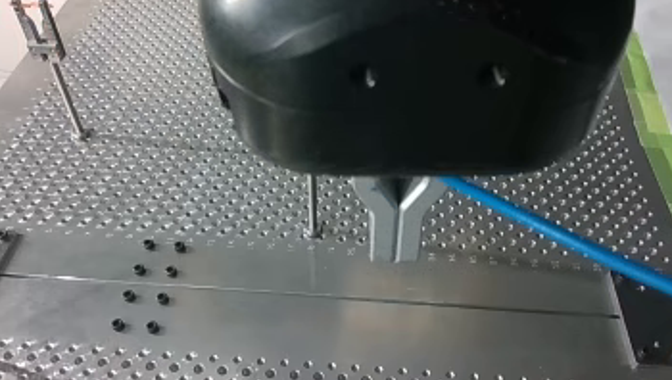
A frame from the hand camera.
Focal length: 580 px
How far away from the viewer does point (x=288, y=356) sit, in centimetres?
About 49.5 centimetres
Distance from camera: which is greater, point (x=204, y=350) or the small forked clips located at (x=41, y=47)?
The small forked clips located at (x=41, y=47)
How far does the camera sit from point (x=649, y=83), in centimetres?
About 77.7 centimetres
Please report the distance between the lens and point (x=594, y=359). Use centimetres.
About 49.3 centimetres
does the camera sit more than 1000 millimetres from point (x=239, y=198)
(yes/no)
No
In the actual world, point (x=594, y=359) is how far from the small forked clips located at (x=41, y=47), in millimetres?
About 597 millimetres
